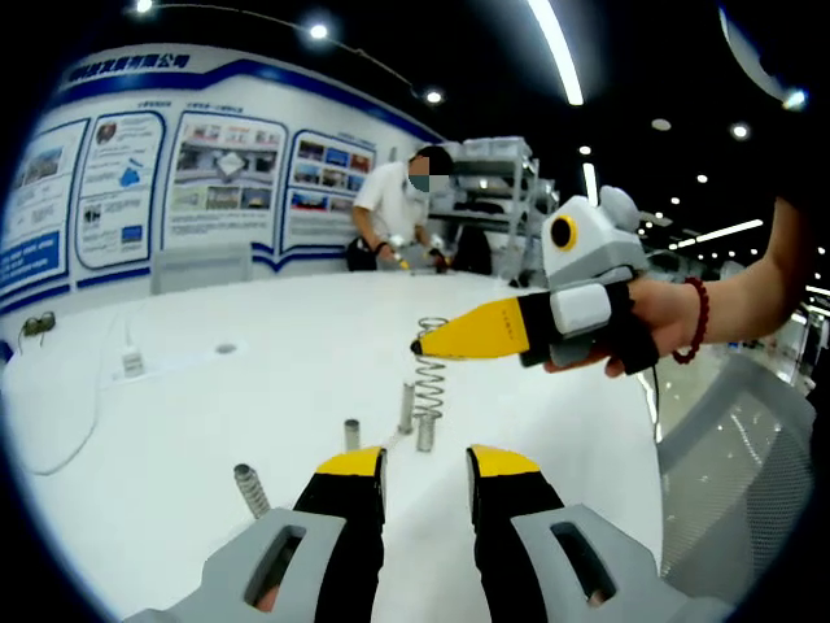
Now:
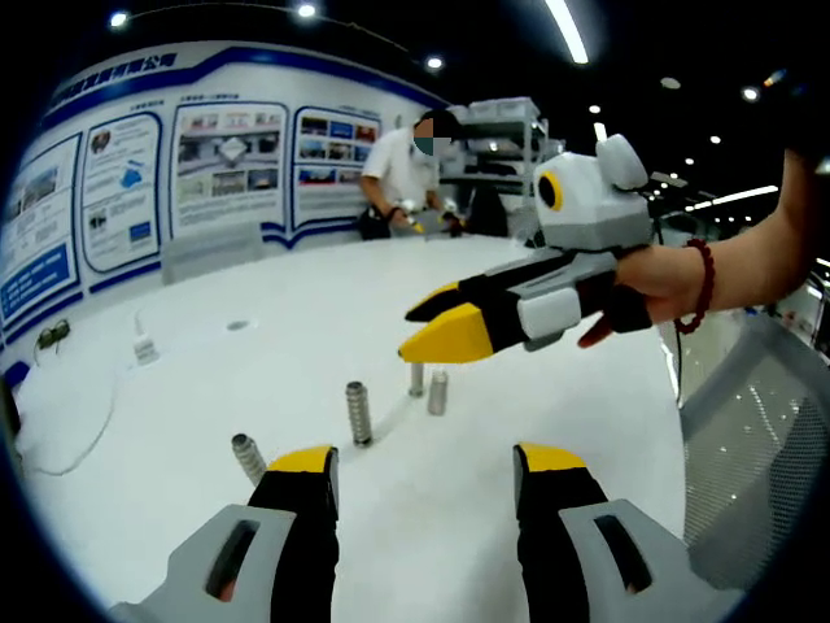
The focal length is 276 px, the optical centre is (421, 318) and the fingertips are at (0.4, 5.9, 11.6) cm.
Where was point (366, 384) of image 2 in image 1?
[361, 422]
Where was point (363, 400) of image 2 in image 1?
[359, 437]
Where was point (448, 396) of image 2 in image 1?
[435, 433]
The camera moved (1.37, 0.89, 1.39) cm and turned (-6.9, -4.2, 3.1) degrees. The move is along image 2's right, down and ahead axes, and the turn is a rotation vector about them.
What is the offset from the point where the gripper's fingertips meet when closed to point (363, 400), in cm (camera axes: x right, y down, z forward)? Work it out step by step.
Match in image 1: (359, 437)
Lens distortion: small
Corrected for the turn = (359, 437) rotated by (6.9, 4.2, -3.1) degrees = (387, 401)
Shift in x = 387 - 363 = 24 px
Pixels from centre = 387 - 421 = -34 px
Depth = (focal length * move right - pixels from centre * move ahead) / shift = (276 * 1.37 - (-34) * 1.39) / 24 = (378.12 - (-47.26)) / 24 = 425.38 / 24 = 17.7 cm
Right of the camera: about -3.9 cm
Down from the camera: about 5.5 cm
Offset = (right, down, depth) - fingertips = (-3.9, 5.5, 17.7) - (0.4, 5.9, 11.6) = (-4.3, -0.4, 6.1) cm
Between the fingers? no
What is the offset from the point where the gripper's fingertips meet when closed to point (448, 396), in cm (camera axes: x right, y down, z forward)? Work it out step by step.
Match in image 1: (435, 433)
Lens distortion: small
Corrected for the turn = (435, 433) rotated by (6.9, 4.2, -3.1) degrees = (460, 395)
Shift in x = 460 - 448 = 12 px
Pixels from centre = 460 - 421 = 39 px
Depth = (focal length * move right - pixels from centre * move ahead) / shift = (276 * 1.37 - 39 * 1.39) / 12 = (378.12 - 54.21) / 12 = 323.91 / 12 = 27.0 cm
Right of the camera: about 2.8 cm
Down from the camera: about 7.8 cm
Offset = (right, down, depth) - fingertips = (2.8, 7.8, 27.0) - (0.4, 5.9, 11.6) = (2.4, 1.9, 15.4) cm
Between the fingers? no
